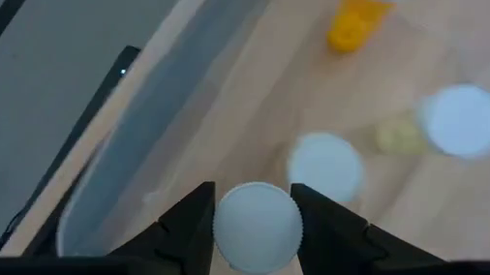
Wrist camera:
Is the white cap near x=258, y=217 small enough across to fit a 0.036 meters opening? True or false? True.
